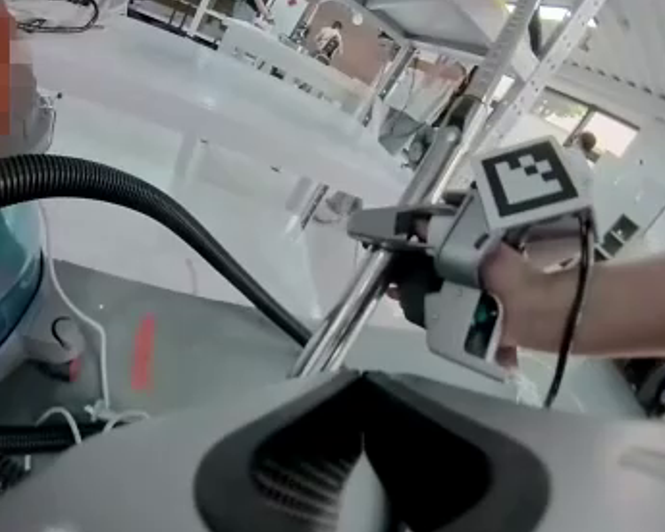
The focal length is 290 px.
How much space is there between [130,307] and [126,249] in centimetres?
25.0

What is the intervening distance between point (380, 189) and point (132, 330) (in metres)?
0.52

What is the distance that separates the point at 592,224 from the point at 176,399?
56.4 cm

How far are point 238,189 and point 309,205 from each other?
0.30 m

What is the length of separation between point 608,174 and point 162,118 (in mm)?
3801

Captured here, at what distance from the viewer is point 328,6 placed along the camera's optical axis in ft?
11.74

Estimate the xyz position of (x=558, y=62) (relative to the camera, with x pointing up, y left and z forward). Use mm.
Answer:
(397, -450, 393)

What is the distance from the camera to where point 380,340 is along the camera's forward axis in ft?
2.59

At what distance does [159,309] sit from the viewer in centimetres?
52.2

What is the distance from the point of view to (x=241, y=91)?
0.52 meters

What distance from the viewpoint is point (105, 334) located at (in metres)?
0.43

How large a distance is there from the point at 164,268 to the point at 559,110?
16.719 ft

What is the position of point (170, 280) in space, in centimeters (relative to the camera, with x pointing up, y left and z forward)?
(-4.3, 40.0, 68.0)

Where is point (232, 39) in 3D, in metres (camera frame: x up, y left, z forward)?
(0.738, 0.350, 0.769)

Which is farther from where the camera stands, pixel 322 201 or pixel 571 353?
pixel 322 201

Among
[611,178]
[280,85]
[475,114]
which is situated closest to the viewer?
[475,114]

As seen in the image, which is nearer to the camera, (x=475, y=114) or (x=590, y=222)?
(x=590, y=222)

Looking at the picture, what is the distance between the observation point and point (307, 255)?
1.10m

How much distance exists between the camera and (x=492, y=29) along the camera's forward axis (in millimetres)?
341

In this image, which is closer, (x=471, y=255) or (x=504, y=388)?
(x=471, y=255)

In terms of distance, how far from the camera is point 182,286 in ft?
2.25

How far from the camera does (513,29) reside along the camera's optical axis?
0.869ft

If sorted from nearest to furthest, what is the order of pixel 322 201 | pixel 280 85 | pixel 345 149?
pixel 345 149 < pixel 280 85 < pixel 322 201
